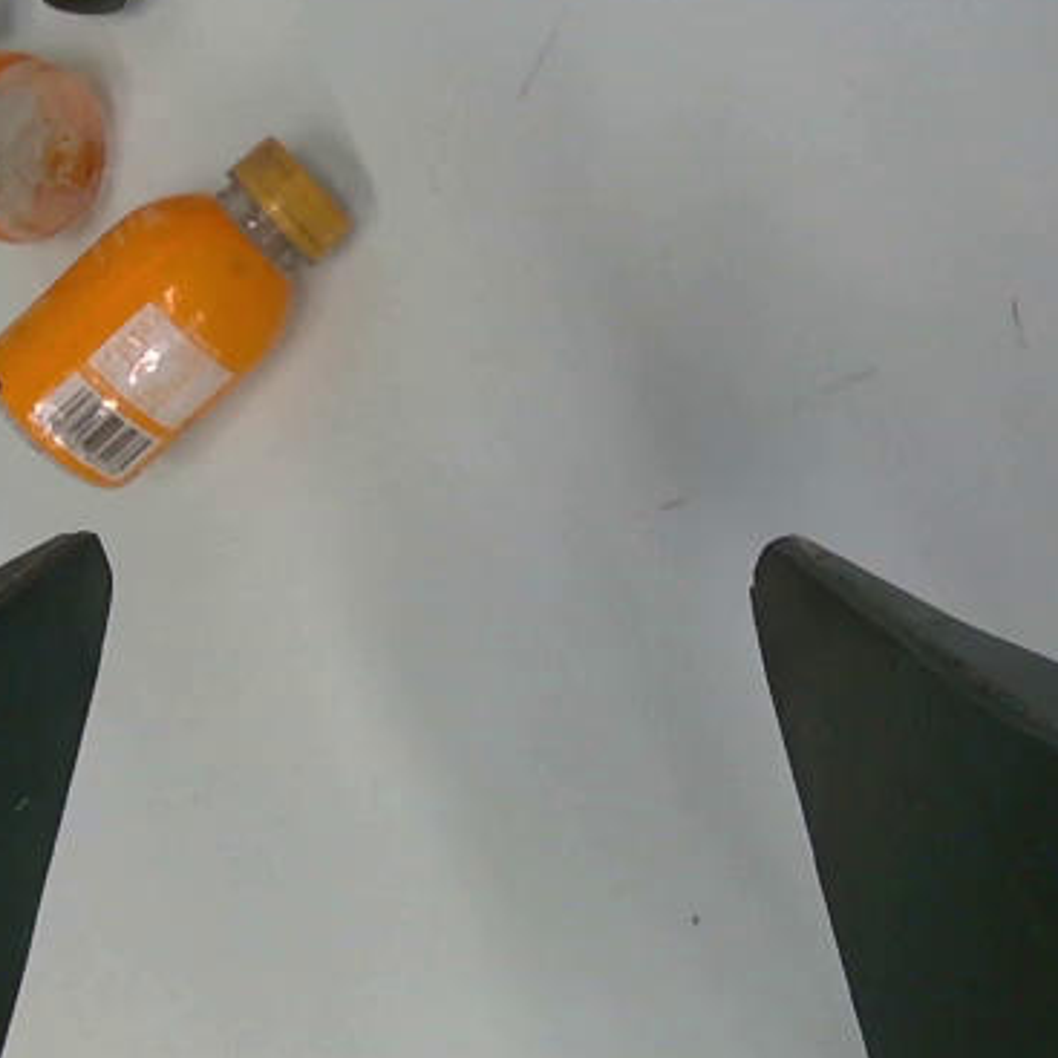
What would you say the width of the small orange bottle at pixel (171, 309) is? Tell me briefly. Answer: roughly 0.059 m
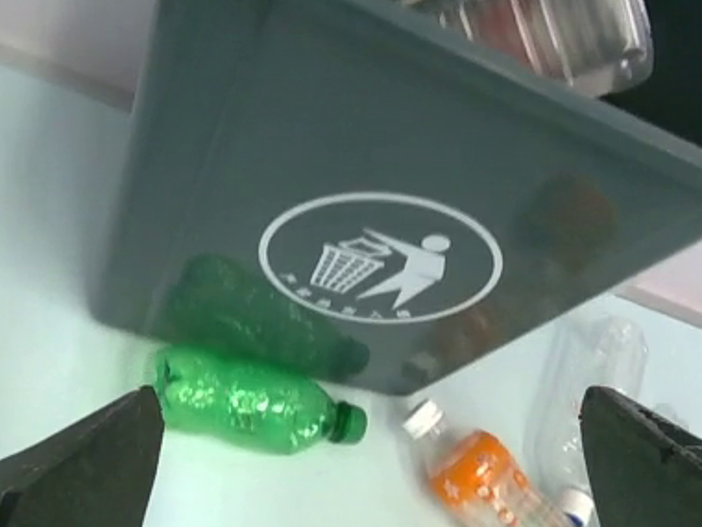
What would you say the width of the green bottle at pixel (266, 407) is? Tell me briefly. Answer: roughly 0.057 m
